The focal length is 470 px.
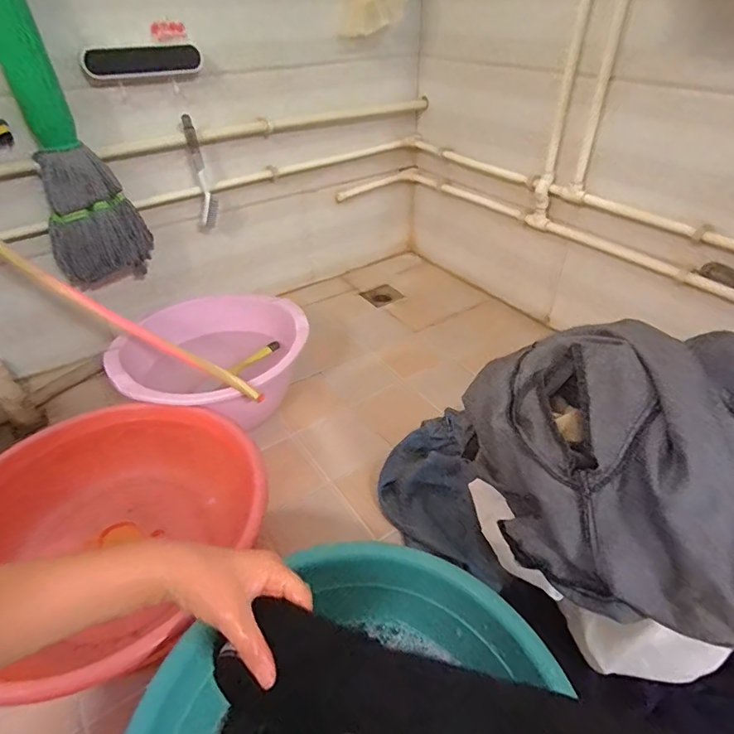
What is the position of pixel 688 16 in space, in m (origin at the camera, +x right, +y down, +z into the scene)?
(0.547, -0.598, 0.794)

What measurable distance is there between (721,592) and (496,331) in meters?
0.908

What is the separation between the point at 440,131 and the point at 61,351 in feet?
3.963

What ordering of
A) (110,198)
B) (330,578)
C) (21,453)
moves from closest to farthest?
(330,578) < (21,453) < (110,198)

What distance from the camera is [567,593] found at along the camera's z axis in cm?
48.2

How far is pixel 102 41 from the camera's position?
2.966 ft

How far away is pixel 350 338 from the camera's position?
1251 mm

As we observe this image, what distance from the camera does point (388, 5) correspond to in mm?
1136

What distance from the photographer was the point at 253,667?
1.112ft

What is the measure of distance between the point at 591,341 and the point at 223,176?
38.04 inches

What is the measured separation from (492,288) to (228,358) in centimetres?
78.4

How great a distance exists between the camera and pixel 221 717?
21.08 inches

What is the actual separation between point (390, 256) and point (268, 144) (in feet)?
1.863

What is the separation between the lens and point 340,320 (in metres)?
1.323

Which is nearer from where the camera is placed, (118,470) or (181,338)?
(118,470)

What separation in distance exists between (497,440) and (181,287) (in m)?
1.030

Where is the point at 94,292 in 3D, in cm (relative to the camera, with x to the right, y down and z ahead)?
(-66.0, -18.2, 113.0)

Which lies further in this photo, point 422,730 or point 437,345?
point 437,345

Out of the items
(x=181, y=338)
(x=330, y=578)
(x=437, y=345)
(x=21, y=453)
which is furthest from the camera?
(x=437, y=345)

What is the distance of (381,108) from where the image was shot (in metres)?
1.327

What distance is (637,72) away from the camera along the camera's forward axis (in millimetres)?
883

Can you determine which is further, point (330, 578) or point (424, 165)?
point (424, 165)

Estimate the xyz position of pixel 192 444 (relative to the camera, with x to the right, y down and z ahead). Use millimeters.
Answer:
(-307, 136, 819)
